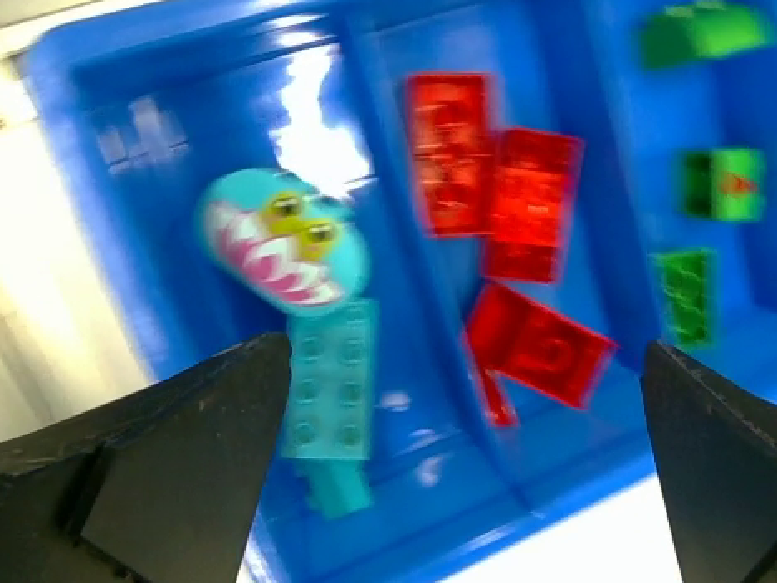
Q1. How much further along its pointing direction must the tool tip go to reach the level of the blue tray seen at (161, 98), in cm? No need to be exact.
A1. 12 cm

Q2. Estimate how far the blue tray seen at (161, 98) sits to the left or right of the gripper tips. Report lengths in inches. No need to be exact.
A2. left by 5 in

